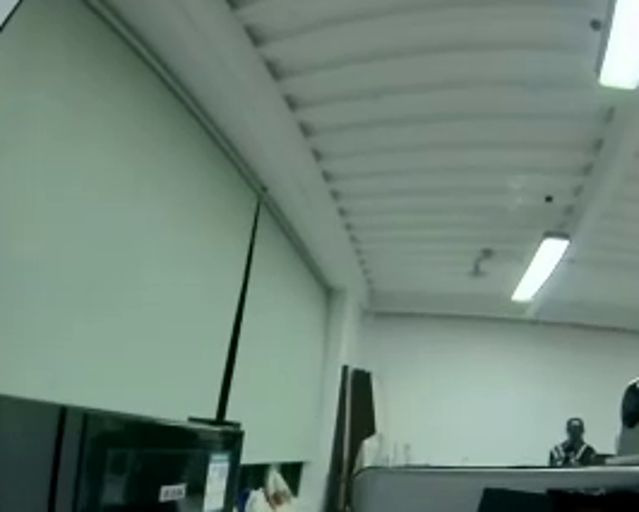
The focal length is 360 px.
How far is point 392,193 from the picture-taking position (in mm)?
3022

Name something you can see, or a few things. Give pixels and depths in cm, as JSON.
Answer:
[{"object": "fridge", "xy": [78, 505], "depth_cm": 26.8}]

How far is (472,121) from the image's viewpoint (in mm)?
2327

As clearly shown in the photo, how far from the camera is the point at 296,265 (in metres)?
3.056

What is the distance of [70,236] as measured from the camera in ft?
3.509

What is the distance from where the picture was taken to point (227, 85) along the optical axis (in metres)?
1.876

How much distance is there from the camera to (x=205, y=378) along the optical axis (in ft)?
5.594

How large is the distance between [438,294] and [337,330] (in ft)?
4.474

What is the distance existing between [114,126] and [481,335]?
4.036m

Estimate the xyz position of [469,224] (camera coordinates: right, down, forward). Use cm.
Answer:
(122.5, -29.3, 318.9)

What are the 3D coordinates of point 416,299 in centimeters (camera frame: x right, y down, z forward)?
(111.7, 45.7, 434.7)

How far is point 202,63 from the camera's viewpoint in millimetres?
1751

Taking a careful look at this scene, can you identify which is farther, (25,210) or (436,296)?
(436,296)

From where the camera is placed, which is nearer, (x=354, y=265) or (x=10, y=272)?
(x=10, y=272)

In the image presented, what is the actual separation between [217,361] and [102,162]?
1.133 meters

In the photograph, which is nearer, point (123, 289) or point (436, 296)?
point (123, 289)

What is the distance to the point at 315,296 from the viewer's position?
3.443 meters

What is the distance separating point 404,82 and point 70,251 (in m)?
1.925
